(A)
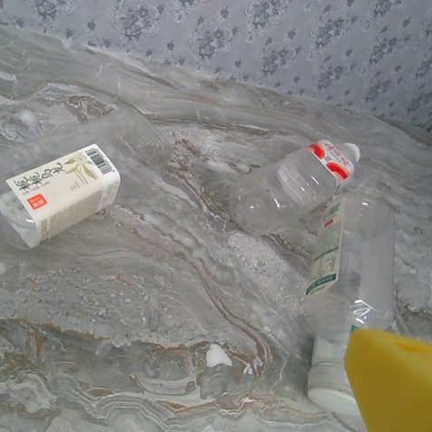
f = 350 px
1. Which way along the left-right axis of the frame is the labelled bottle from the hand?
left
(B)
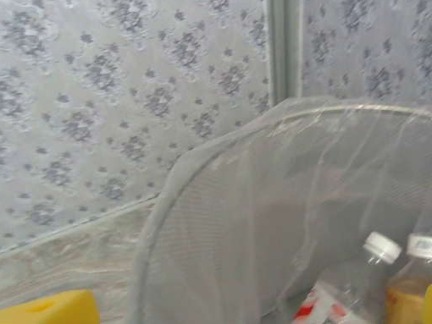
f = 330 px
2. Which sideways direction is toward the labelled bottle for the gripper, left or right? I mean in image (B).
right
